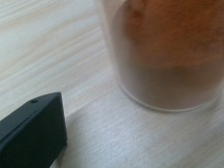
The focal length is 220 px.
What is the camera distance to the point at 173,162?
11.2 cm

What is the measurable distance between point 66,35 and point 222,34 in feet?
0.39

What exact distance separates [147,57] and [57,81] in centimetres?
7.7

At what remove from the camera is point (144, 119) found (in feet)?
0.41

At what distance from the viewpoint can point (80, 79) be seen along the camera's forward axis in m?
0.14

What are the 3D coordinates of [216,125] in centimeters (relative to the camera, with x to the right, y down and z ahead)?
(6.1, 2.4, 11.7)

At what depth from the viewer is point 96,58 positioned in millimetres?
148

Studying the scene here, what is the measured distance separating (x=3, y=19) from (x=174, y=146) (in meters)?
0.15

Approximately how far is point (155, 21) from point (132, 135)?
0.07 metres

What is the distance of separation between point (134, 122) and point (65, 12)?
100 mm

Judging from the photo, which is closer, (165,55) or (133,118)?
(165,55)

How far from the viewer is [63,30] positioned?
0.16 meters

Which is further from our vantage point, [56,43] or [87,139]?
[56,43]

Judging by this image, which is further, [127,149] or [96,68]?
[96,68]

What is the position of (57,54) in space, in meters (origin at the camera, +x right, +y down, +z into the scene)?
(-0.036, -0.020, 0.153)

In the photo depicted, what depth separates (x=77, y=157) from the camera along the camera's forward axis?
0.12 metres

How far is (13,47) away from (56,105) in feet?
0.30

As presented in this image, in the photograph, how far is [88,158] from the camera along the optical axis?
0.12 metres

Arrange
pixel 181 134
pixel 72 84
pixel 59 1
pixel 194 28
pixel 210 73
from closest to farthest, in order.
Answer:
pixel 194 28 < pixel 210 73 < pixel 181 134 < pixel 72 84 < pixel 59 1

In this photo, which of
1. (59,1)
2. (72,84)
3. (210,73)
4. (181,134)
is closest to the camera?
(210,73)

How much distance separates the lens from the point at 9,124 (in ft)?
0.23

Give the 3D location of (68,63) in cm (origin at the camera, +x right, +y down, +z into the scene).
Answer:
(-2.8, -1.4, 14.9)

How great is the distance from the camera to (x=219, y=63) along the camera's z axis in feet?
0.27
